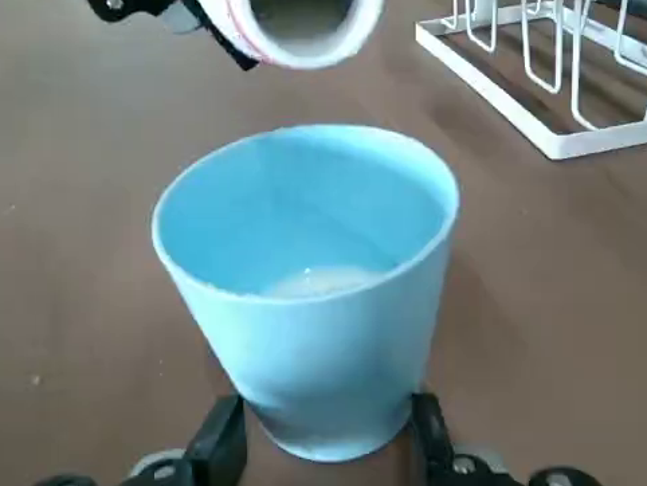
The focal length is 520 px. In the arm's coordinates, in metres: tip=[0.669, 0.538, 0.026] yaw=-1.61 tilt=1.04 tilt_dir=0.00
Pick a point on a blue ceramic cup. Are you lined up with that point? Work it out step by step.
Blue ceramic cup: pixel (308, 270)
Where the gripper would land, going straight down: (338, 445)
Gap right in the picture ≈ -0.007 m
Gap up in the picture ≈ 0.039 m
Picture right, in the arm's axes = (cos(yaw), sin(yaw)) = (cos(-1.61), sin(-1.61)) = (-0.039, -0.999)
Picture up, in the arm's axes = (-sin(yaw), cos(yaw)) = (0.999, -0.039)
Move = gap right × picture right + gap up × picture up = -0.007 × (-0.039, -0.999) + 0.039 × (0.999, -0.039) = (0.039, 0.005) m
Target = tip + move = (0.669, 0.538) + (0.039, 0.005) = (0.708, 0.543) m
Distance to move = √(0.039² + 0.005²) = 0.039 m
Lined up (within 0.02 m)? 0.039 ≥ 0.02, so no
